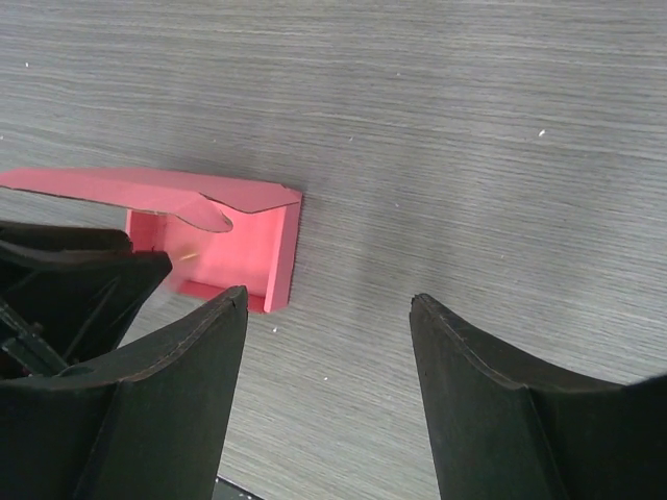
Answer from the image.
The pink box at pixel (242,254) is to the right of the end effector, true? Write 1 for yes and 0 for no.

0

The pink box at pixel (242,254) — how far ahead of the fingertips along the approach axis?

Still 10.5 cm.

